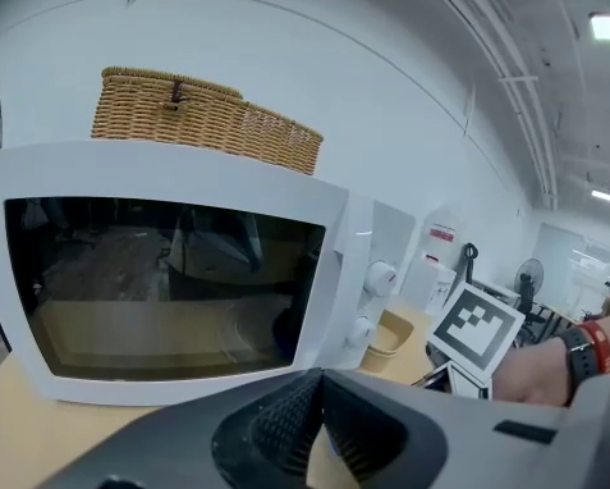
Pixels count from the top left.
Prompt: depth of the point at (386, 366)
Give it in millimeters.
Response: ~280 millimeters.

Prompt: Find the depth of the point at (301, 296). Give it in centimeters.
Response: ~18.3 centimeters.

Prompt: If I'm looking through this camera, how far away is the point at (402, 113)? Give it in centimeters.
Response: ~117.8 centimeters.

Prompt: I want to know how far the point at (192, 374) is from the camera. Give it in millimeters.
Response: ~152 millimeters.

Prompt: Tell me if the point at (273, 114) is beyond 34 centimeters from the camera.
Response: No.

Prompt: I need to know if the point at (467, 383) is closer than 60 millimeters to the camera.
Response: No.

